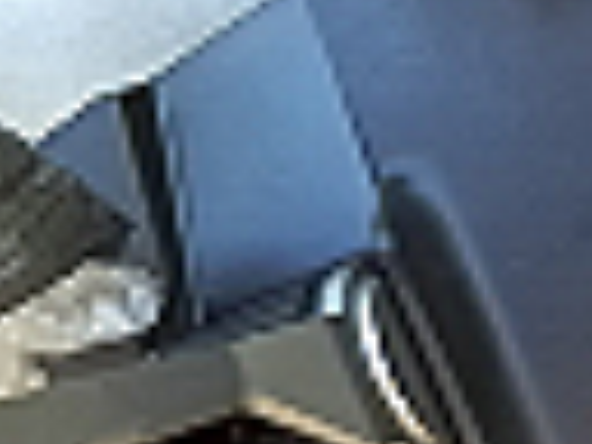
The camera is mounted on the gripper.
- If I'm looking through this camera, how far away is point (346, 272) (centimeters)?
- Around 50.5 cm
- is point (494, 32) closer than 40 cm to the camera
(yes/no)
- No
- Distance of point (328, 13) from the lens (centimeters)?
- Around 60.2 cm
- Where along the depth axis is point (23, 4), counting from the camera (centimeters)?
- Around 109.0 cm
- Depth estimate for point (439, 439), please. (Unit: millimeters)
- Around 488 mm
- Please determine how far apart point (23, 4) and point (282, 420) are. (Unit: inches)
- Around 34.0 in
